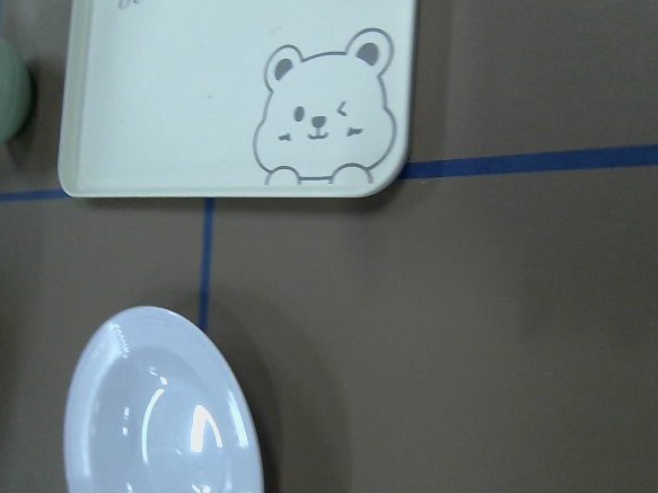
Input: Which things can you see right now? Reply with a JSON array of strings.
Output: ["white tray with a bear drawing", "shiny white dish", "pale green object at the left edge", "blue lines", "grey-brown surface"]
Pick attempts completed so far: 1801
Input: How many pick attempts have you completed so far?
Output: 1801 pick attempts
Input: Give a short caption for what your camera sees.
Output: Bear tray and white dish
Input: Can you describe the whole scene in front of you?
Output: I'm looking down at a grey-brown surface marked with blue lines. A white tray with a winking bear drawn on it is at the top, and a shiny white dish is at the lower left. Part of a pale green object shows at the upper left edge, and the right side is mostly empty.
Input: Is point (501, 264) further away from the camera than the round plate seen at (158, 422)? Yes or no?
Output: no
